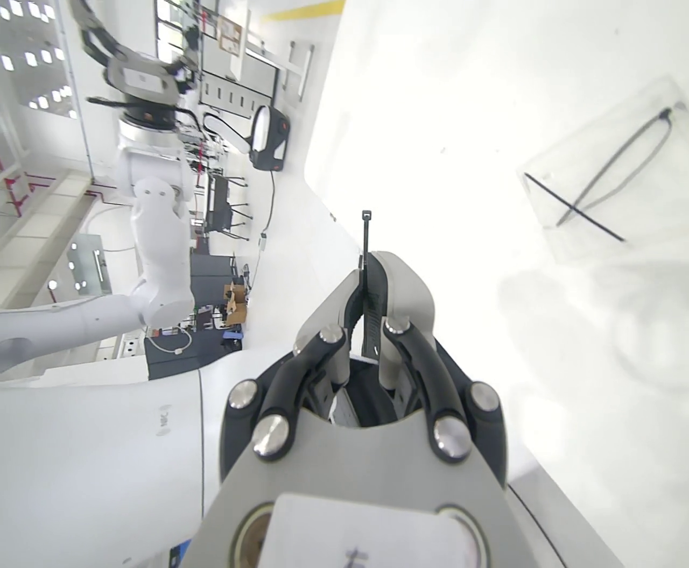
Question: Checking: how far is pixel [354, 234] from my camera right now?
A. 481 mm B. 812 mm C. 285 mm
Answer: A. 481 mm

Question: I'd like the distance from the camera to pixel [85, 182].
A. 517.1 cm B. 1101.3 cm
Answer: A. 517.1 cm

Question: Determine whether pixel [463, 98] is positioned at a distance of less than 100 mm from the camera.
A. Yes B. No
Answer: B. No

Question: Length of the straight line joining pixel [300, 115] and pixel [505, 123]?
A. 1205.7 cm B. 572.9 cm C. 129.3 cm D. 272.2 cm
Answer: D. 272.2 cm

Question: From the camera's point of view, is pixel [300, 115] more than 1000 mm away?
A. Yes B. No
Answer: A. Yes

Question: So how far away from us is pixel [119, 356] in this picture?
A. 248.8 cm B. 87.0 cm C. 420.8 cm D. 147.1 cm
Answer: C. 420.8 cm

